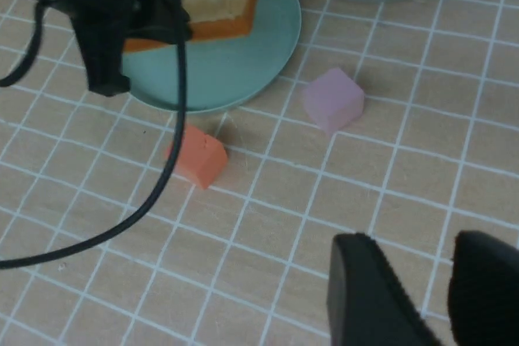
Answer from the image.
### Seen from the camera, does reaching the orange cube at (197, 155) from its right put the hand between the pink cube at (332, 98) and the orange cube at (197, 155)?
Yes.

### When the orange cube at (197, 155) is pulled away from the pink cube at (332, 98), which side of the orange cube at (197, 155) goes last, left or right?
Right.

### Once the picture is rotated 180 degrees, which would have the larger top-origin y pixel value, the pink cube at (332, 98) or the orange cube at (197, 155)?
The pink cube.

